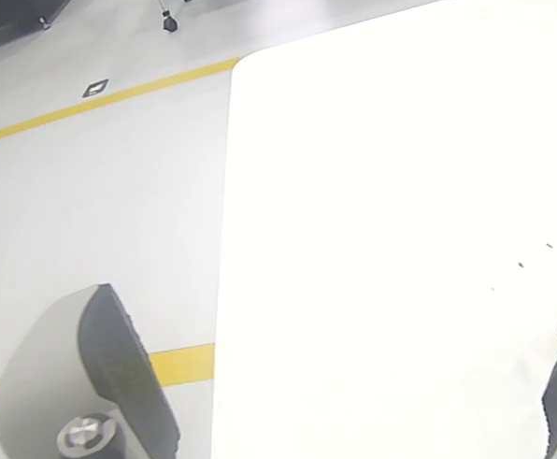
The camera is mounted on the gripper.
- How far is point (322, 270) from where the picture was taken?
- Approximately 312 mm.
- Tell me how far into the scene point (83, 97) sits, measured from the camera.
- Depth: 2564 mm.
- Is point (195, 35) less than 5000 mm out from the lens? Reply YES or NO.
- YES
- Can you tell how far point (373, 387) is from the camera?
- That's 244 mm.
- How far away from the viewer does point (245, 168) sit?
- About 415 mm from the camera.
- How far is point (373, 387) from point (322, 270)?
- Around 95 mm.
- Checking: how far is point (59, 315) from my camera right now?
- 109 mm from the camera.
